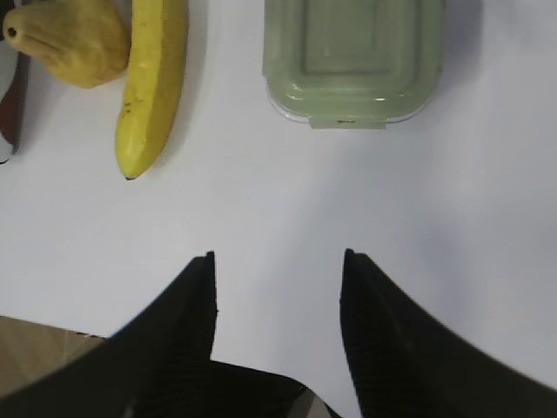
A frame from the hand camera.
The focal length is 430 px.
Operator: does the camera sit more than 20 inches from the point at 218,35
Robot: No.
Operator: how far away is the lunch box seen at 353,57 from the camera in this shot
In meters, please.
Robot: About 0.246 meters.
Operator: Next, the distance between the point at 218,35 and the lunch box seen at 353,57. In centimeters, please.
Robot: About 13.0 centimeters.
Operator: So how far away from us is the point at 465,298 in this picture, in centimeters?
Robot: About 28.4 centimeters.
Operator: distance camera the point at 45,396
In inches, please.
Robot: About 2.4 inches.
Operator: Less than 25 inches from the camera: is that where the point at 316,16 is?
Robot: Yes.
